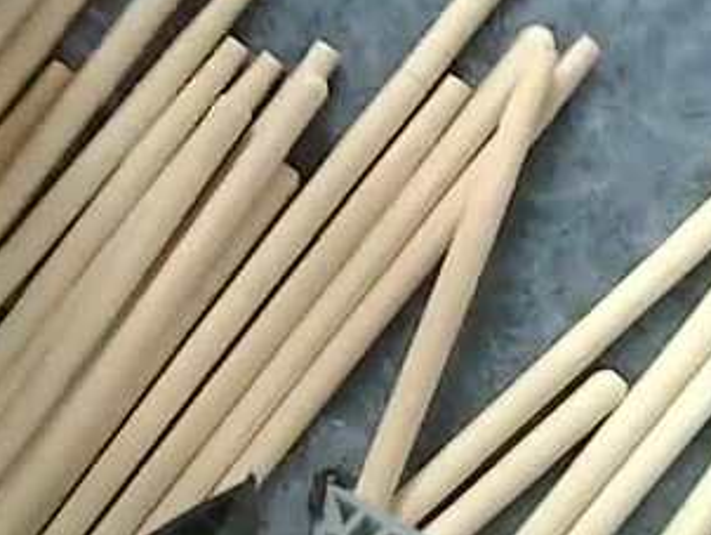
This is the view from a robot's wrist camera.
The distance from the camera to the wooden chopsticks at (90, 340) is 164 mm.
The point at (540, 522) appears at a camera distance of 161 mm.
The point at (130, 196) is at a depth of 165 mm.
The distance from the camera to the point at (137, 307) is 162 mm.
